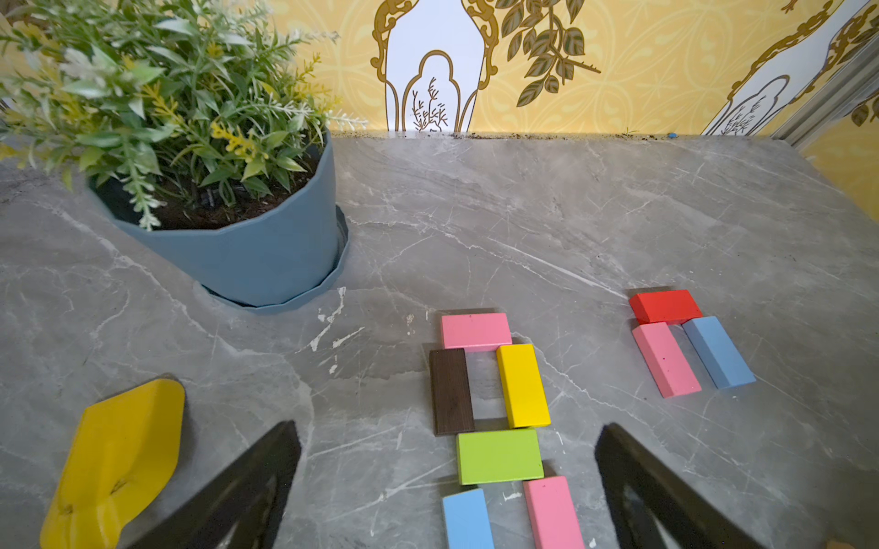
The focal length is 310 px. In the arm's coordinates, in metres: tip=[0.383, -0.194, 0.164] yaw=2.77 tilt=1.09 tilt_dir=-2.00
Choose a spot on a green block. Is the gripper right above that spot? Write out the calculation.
Green block: pixel (499, 456)
Going straight down, the gripper lands at: (415, 471)
Offset right in the image ≈ 0.059 m
Offset up in the image ≈ 0.009 m
Image right, in the arm's axes = (cos(yaw), sin(yaw)) = (cos(2.77), sin(2.77)) = (-0.932, 0.363)
Image up, in the arm's axes = (-sin(yaw), cos(yaw)) = (-0.363, -0.932)
Move = offset right * image right + offset up * image up = 0.059 * (-0.932, 0.363) + 0.009 * (-0.363, -0.932) = (-0.058, 0.013) m
Goal = tip + move = (0.383, -0.194) + (-0.058, 0.013) = (0.325, -0.181) m
Distance to move = sqrt((-0.058)^2 + 0.013^2) = 0.059 m
Lined up (within 0.02 m)? 0.059 >= 0.02, so no
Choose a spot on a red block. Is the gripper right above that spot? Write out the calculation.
Red block: pixel (673, 307)
Going straight down, the gripper lands at: (415, 471)
Offset right in the image ≈ 0.248 m
Offset up in the image ≈ 0.131 m
Image right, in the arm's axes = (cos(yaw), sin(yaw)) = (cos(2.77), sin(2.77)) = (-0.932, 0.363)
Image up, in the arm's axes = (-sin(yaw), cos(yaw)) = (-0.363, -0.932)
Move = offset right * image right + offset up * image up = 0.248 * (-0.932, 0.363) + 0.131 * (-0.363, -0.932) = (-0.279, -0.032) m
Goal = tip + move = (0.383, -0.194) + (-0.279, -0.032) = (0.104, -0.226) m
Distance to move = sqrt((-0.279)^2 + (-0.032)^2) = 0.281 m
Lined up (within 0.02 m)? 0.281 >= 0.02, so no
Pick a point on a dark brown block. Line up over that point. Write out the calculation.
Dark brown block: pixel (450, 384)
Going straight down, the gripper lands at: (415, 471)
Offset right in the image ≈ 0.024 m
Offset up in the image ≈ 0.054 m
Image right, in the arm's axes = (cos(yaw), sin(yaw)) = (cos(2.77), sin(2.77)) = (-0.932, 0.363)
Image up, in the arm's axes = (-sin(yaw), cos(yaw)) = (-0.363, -0.932)
Move = offset right * image right + offset up * image up = 0.024 * (-0.932, 0.363) + 0.054 * (-0.363, -0.932) = (-0.042, -0.042) m
Goal = tip + move = (0.383, -0.194) + (-0.042, -0.042) = (0.341, -0.236) m
Distance to move = sqrt((-0.042)^2 + (-0.042)^2) = 0.059 m
Already lined up (within 0.02 m)? 0.059 >= 0.02, so no
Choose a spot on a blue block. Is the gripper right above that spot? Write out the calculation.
Blue block: pixel (728, 368)
Going straight down, the gripper lands at: (415, 471)
Offset right in the image ≈ 0.274 m
Offset up in the image ≈ 0.074 m
Image right, in the arm's axes = (cos(yaw), sin(yaw)) = (cos(2.77), sin(2.77)) = (-0.932, 0.363)
Image up, in the arm's axes = (-sin(yaw), cos(yaw)) = (-0.363, -0.932)
Move = offset right * image right + offset up * image up = 0.274 * (-0.932, 0.363) + 0.074 * (-0.363, -0.932) = (-0.282, 0.030) m
Goal = tip + move = (0.383, -0.194) + (-0.282, 0.030) = (0.101, -0.164) m
Distance to move = sqrt((-0.282)^2 + 0.030^2) = 0.284 m
Lined up (within 0.02 m)? 0.284 >= 0.02, so no
